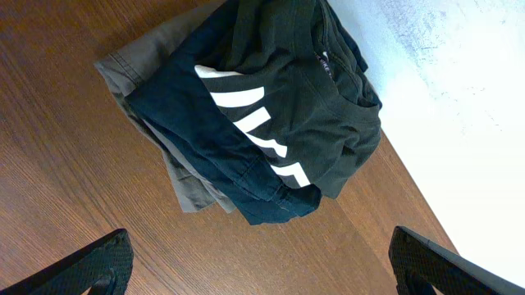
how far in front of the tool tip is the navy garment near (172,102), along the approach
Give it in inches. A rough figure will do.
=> About 8 in.
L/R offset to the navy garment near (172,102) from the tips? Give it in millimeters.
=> Left 95 mm.
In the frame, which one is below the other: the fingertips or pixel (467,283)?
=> Pixel (467,283).
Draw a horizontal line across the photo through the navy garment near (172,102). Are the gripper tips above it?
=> No.
